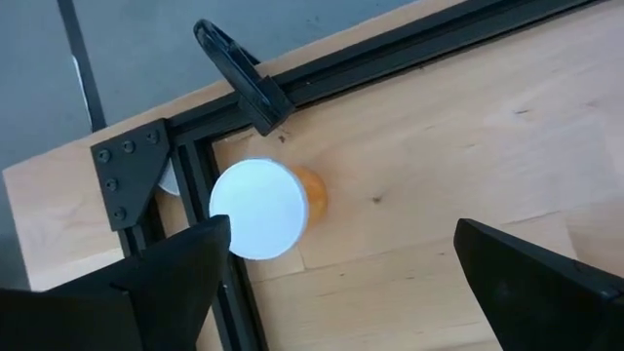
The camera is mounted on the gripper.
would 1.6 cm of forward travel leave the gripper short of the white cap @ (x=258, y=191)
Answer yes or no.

Yes

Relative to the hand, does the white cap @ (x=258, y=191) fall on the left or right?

Left

